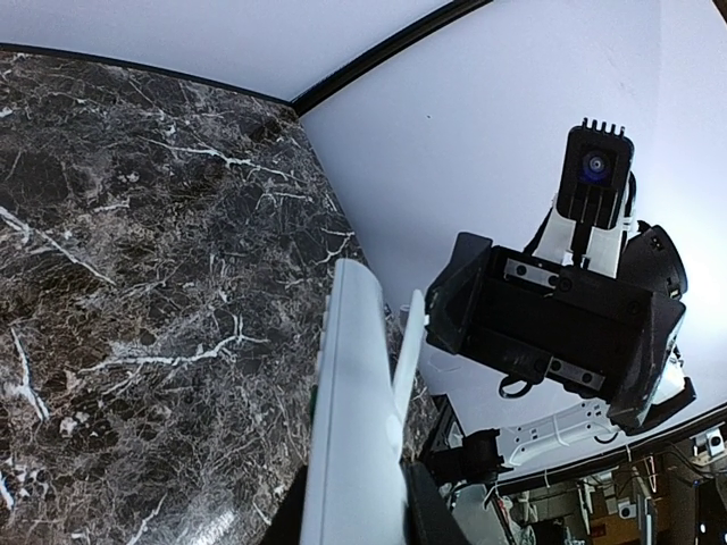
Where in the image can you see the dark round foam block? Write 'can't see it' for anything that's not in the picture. can't see it
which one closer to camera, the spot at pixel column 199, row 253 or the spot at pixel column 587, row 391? the spot at pixel column 587, row 391
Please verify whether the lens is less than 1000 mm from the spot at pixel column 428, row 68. yes
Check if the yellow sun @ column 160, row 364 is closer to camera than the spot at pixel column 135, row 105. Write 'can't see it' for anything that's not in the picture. can't see it
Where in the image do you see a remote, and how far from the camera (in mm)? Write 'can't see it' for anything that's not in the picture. column 354, row 432, 74 mm
